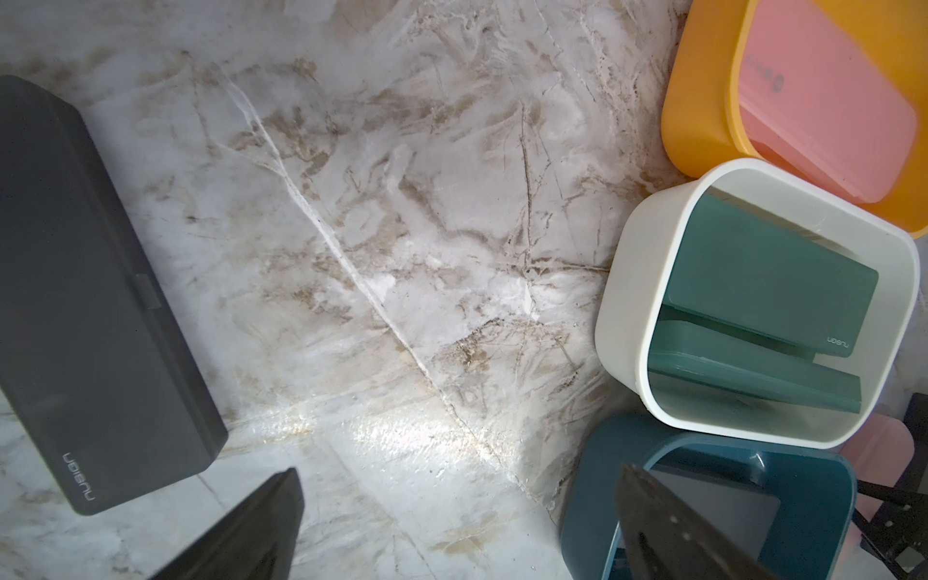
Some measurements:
**Does dragging the pink pencil case @ <829, 122> rightward take it away from the middle of the image?**
yes

**Starting from the centre of the picture, which direction leads away from the black case @ <101, 381>, left or right?**
right

